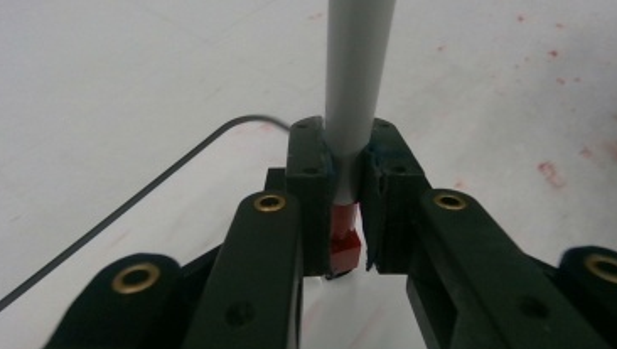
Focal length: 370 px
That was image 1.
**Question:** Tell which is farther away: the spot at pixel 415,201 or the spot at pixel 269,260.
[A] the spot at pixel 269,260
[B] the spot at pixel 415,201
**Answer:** [B]

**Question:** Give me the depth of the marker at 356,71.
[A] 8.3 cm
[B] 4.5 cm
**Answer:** [A]

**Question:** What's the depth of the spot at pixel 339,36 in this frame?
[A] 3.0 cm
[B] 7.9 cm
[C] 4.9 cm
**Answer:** [B]

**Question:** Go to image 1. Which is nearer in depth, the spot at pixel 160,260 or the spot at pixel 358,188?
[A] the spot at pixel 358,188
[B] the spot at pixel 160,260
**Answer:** [B]

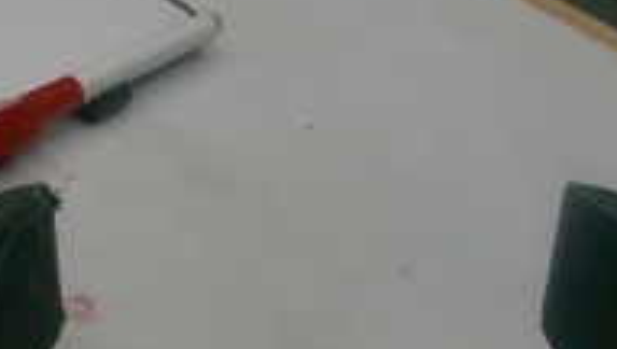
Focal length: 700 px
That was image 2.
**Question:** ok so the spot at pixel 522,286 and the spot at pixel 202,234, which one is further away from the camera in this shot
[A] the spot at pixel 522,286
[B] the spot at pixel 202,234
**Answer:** [A]

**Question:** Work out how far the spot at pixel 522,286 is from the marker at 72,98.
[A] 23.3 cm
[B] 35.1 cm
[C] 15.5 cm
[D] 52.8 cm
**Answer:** [C]

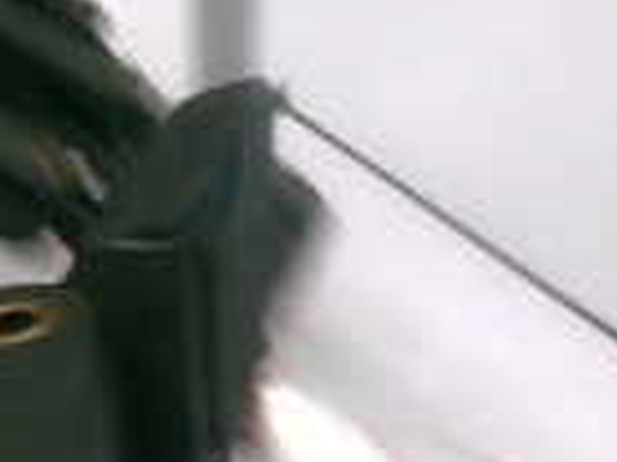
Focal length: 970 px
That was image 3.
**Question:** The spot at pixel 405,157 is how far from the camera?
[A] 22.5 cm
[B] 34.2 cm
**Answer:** [B]

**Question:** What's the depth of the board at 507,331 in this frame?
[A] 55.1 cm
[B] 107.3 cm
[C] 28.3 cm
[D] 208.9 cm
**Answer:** [C]

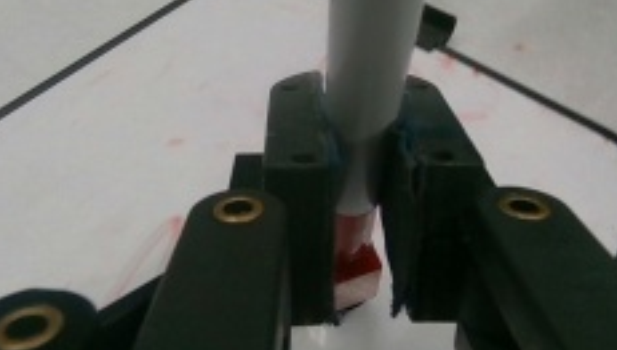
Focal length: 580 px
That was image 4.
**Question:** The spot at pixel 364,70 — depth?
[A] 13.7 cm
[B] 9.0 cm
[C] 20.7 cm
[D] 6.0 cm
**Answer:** [B]

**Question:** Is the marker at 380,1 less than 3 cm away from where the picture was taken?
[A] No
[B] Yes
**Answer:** [A]

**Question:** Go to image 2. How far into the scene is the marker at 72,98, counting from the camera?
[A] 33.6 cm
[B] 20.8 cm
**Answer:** [B]

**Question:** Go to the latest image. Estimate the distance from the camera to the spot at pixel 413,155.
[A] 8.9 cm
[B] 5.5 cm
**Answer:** [A]

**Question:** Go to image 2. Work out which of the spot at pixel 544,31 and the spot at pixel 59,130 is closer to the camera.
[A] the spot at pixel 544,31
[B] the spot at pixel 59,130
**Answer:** [B]

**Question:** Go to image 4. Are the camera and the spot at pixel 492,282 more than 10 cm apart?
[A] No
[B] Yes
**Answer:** [A]

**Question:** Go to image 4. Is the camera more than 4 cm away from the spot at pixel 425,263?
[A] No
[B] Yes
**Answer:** [B]

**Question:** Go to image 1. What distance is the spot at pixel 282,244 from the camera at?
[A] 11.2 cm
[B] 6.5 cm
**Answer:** [B]

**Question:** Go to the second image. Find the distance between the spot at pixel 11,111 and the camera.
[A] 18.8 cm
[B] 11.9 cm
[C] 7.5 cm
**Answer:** [A]

